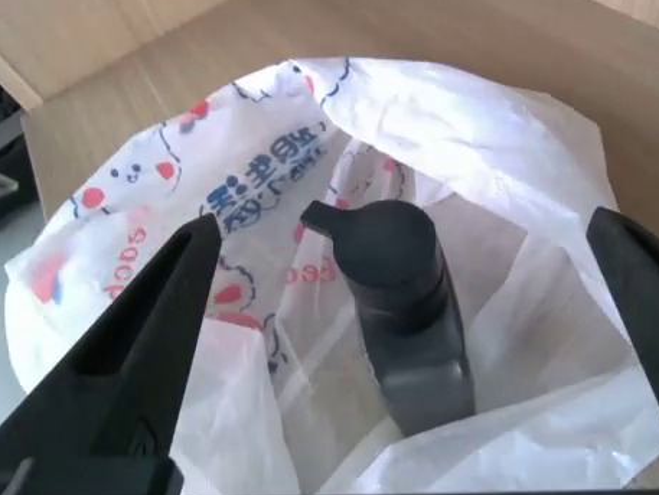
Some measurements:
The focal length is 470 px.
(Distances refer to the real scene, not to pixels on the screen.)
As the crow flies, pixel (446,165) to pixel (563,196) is 6.1 cm.
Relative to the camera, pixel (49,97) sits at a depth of 52.3 cm.
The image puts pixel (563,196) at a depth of 18.9 cm.
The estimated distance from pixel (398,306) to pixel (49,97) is 52.7 cm.
